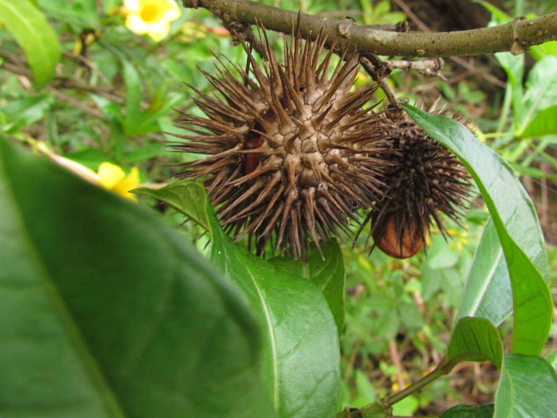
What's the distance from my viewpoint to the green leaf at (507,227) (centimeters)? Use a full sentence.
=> From the lens, the green leaf at (507,227) is about 13.9 centimeters away.
